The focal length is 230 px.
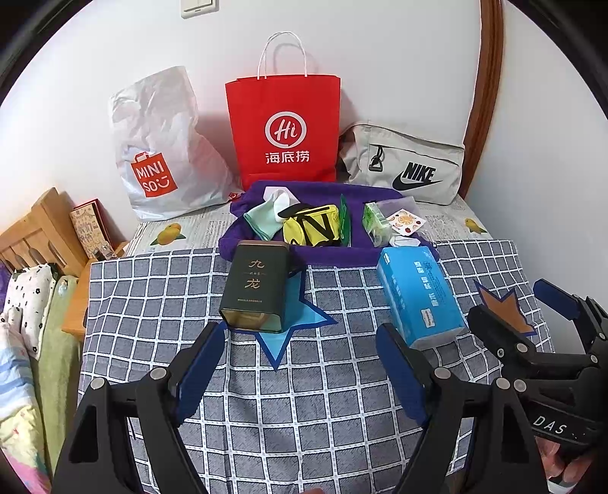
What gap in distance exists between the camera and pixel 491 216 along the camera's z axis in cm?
57.6

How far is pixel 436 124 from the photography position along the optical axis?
1.758 feet

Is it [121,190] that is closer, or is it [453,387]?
[453,387]

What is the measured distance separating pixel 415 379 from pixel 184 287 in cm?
37.4

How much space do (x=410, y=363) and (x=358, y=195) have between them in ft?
1.589

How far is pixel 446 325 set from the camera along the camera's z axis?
0.258 m

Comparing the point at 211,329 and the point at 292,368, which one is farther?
the point at 292,368

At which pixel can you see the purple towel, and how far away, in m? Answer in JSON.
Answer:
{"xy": [327, 258], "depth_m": 0.381}

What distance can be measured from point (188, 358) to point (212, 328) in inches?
0.95

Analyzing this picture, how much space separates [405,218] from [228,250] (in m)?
0.332

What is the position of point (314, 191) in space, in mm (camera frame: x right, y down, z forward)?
(31, -164, 512)

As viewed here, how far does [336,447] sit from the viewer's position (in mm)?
215

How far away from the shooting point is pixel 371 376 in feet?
0.893

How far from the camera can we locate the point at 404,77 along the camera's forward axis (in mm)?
430

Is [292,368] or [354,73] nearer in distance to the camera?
[292,368]

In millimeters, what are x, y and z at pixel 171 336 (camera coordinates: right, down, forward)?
(-195, 111, 304)

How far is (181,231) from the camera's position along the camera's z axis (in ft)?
1.497

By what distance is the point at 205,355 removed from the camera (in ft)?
0.292
